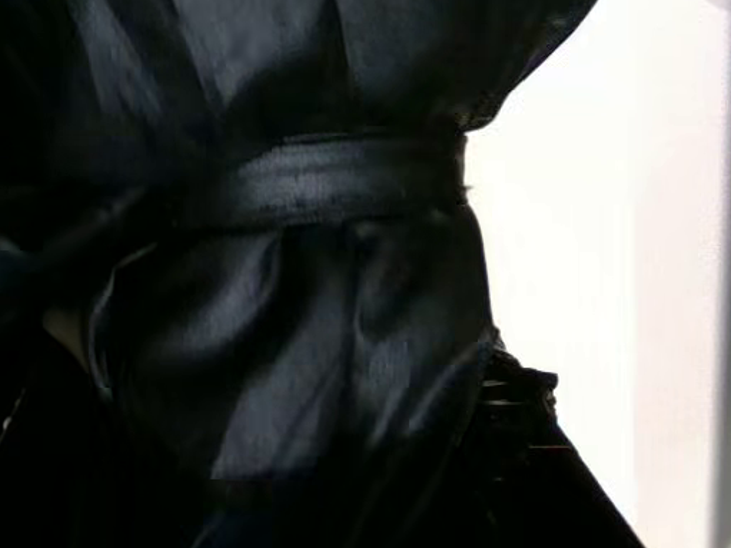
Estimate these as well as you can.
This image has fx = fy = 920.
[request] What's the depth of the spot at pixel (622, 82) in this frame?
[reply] 26.2 centimeters
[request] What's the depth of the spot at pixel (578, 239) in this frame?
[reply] 27.1 centimeters
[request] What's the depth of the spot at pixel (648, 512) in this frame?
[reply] 33.3 centimeters
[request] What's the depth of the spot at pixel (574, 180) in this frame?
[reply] 26.4 centimeters
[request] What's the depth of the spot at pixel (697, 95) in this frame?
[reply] 27.9 centimeters
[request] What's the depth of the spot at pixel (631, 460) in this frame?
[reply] 31.6 centimeters
